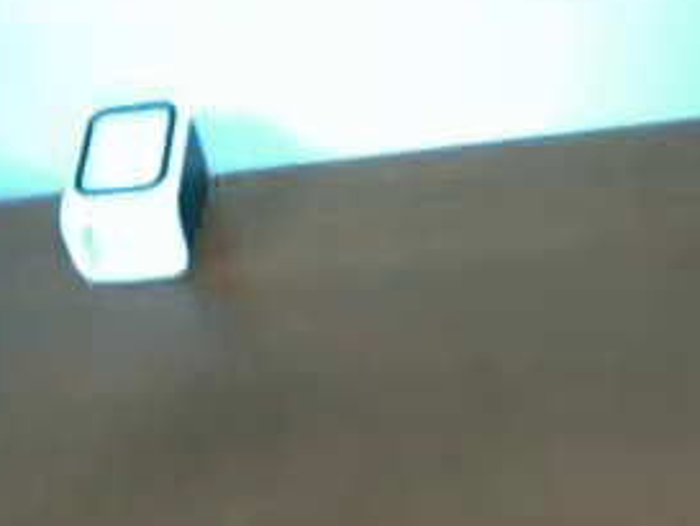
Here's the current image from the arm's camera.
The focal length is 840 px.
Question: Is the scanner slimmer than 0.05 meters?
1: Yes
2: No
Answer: 2

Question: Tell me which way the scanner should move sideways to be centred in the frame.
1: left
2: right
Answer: 2

